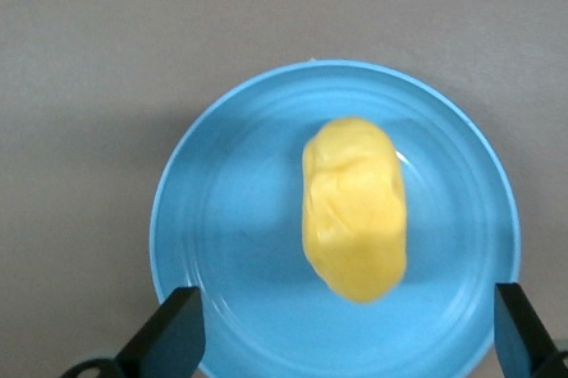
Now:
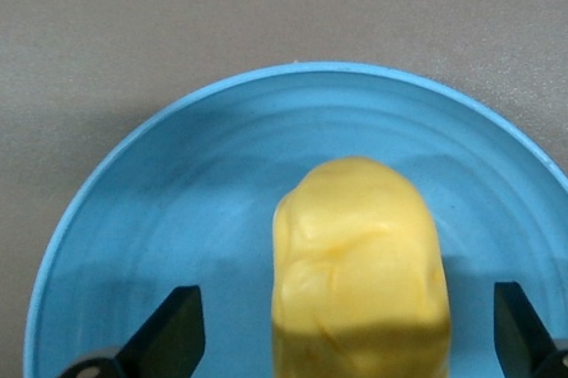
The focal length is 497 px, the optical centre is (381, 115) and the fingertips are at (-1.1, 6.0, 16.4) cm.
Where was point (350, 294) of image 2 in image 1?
[349, 191]
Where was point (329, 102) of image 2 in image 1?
[334, 85]
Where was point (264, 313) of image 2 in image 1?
[296, 218]
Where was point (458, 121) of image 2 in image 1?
[416, 98]
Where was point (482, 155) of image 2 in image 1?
[432, 118]
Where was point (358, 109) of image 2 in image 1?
[353, 89]
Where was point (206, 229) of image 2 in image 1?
[256, 167]
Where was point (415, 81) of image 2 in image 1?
[389, 72]
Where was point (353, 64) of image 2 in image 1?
[350, 61]
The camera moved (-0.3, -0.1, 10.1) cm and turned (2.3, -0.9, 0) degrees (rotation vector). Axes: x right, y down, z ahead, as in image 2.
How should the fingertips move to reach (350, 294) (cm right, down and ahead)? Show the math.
Same point in image 1: (349, 191)
Lens distortion: small
With the camera's turn undone = (349, 191) rotated by (-2.3, 0.9, 0) degrees = (357, 211)
Parallax in y = 211 - 294 = -83 px
Pixels from centre = 211 - 115 = 96 px
Depth = (focal length · move down - pixels from centre · move ahead) / parallax = (497 · (-0.1) - 96 · 10.1) / (-83) = (-49.7 - 969.6) / (-83) = -1019.3 / (-83) = 12.3 cm
Right of the camera = (x - centre x) · depth / focal length = (350 - 381) · 12.3 / 497 = -0.8 cm
Down from the camera = (y - centre y) · depth / focal length = (294 - 115) · 12.3 / 497 = 4.4 cm
From the fingertips = (right, down, depth) - fingertips = (-0.8, 4.4, 12.3) - (-1.1, 6.0, 16.4) = (0.3, -1.6, -4.1) cm
If I closed now, would that point be between the fingertips? no
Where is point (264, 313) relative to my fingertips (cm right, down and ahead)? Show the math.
Same point in image 1: (296, 218)
Lens distortion: small
With the camera's turn undone = (296, 218) rotated by (-2.3, 0.9, 0) degrees = (303, 239)
Parallax in y = 239 - 313 = -74 px
Pixels from centre = 239 - 115 = 124 px
Depth = (focal length · move down - pixels from centre · move ahead) / parallax = (497 · (-0.1) - 124 · 10.1) / (-74) = (-49.7 - 1252.4) / (-74) = -1302.1 / (-74) = 17.6 cm
Right of the camera = (x - centre x) · depth / focal length = (264 - 381) · 17.6 / 497 = -4.1 cm
Down from the camera = (y - centre y) · depth / focal length = (313 - 115) · 17.6 / 497 = 7.0 cm
From the fingertips = (right, down, depth) - fingertips = (-4.1, 7.0, 17.6) - (-1.1, 6.0, 16.4) = (-3.0, 1.0, 1.2) cm
If I closed now, would that point be between the fingertips? maybe
